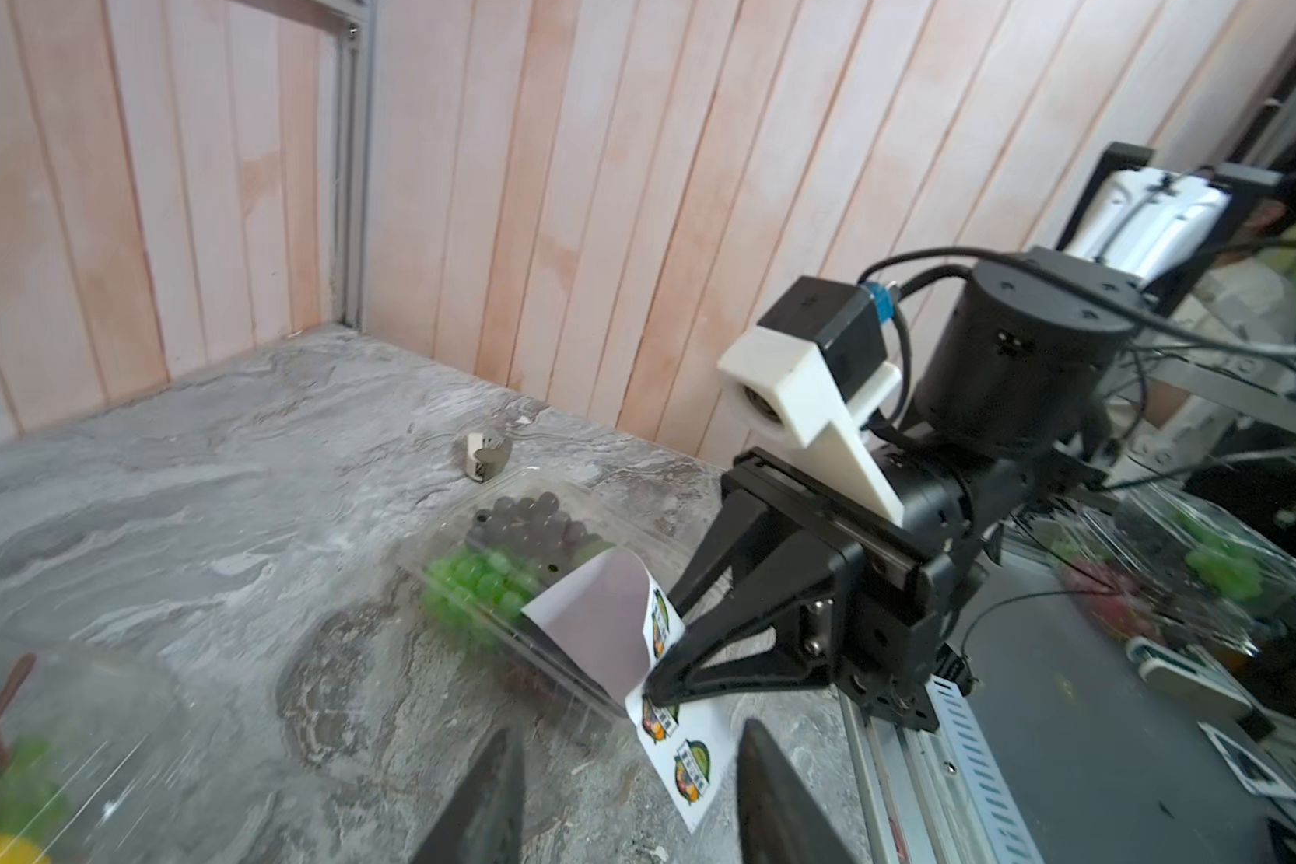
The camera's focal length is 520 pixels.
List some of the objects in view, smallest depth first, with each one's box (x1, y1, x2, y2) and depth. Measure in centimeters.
1. clear plastic container: [398, 467, 690, 733]; 37.9 cm
2. dark grape bunch: [466, 491, 604, 587]; 39.2 cm
3. dark grape bunch: [1112, 505, 1210, 596]; 62.5 cm

